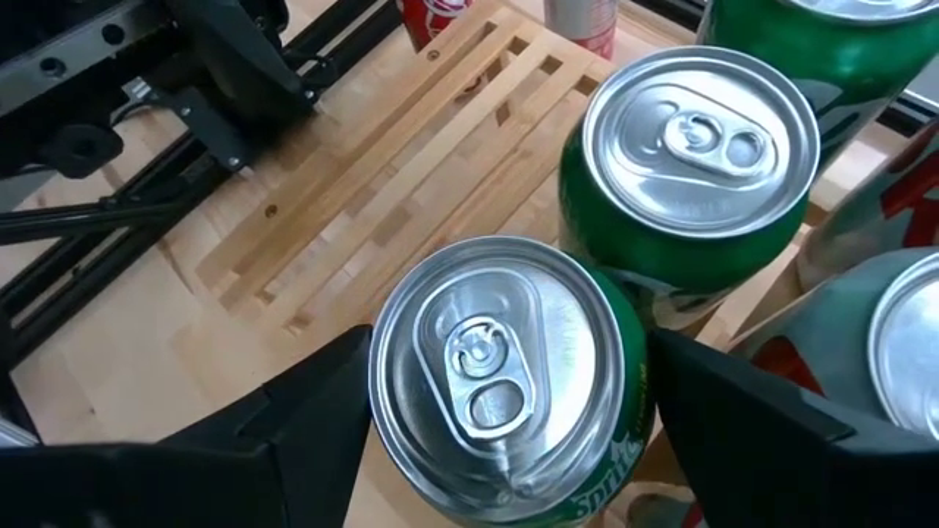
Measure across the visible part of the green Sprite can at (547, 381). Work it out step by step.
Actual span ≈ 5.4 cm
Edges: (368, 381), (646, 381)
Span in pixels = 646 - 368 = 278 px
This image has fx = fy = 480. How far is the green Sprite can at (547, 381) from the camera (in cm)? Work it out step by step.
Depth = focal length · actual span / span in pixels = 480 · 5.4 / 278 = 9.3 cm
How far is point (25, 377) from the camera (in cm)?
46.6
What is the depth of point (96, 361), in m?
0.46
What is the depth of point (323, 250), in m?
0.27
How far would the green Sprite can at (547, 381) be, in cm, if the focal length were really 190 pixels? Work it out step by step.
Depth = focal length · actual span / span in pixels = 190 · 5.4 / 278 = 3.7 cm
